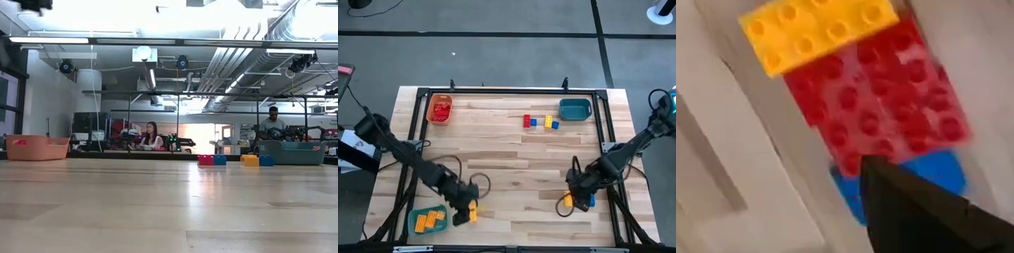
From the camera's viewpoint, is point x=857, y=234 closer in than the red block at x=882, y=90? (Y/N)
N.

From the camera's viewpoint, is the blue block at x=941, y=171 closer in than the yellow block at x=819, y=15? (Y/N)
N.

From the camera's viewpoint, is point x=783, y=188 closer in than point x=938, y=50? (Y/N)
N.

Estimate how far from the lens point x=956, y=113 is. (Unit: inches)
7.8

i need the depth for point x=774, y=51
(Unit: inches)
7.4

How far from the camera would you say point x=966, y=4 is (inches)?
7.6

Compute the depth of point x=754, y=15 in camera coordinates. (Unit: inches)
7.1

